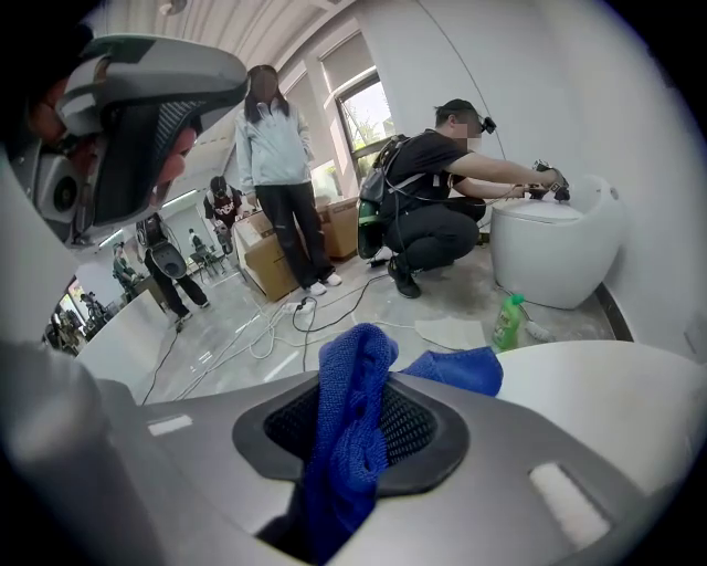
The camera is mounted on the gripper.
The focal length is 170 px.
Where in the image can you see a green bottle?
[507, 322]
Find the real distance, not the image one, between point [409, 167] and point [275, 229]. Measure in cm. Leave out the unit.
83.5
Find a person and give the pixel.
[442, 187]
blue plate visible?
no
